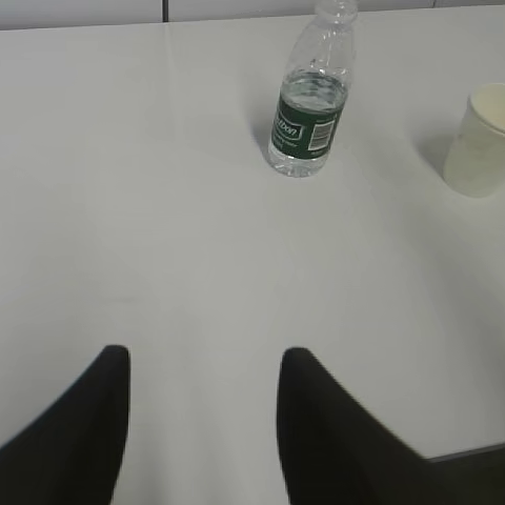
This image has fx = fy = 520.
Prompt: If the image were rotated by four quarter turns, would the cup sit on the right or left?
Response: right

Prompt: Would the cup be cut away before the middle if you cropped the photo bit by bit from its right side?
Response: yes

